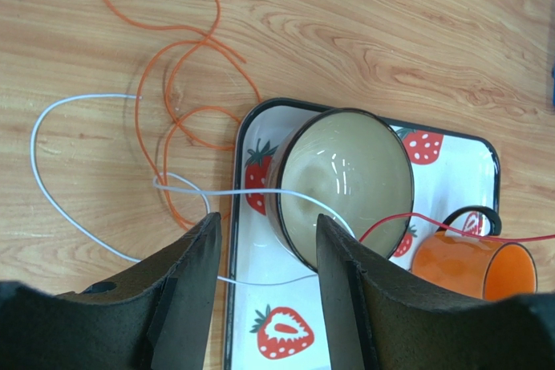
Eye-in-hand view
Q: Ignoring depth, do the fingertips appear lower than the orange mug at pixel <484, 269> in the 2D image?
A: No
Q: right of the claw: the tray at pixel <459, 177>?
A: Yes
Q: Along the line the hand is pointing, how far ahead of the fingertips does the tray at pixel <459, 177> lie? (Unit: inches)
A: ~7.5 inches
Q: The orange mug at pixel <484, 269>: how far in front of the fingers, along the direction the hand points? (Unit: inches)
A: ~2.2 inches
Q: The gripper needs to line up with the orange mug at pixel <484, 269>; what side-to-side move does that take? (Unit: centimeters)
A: 19.3 centimeters to the right
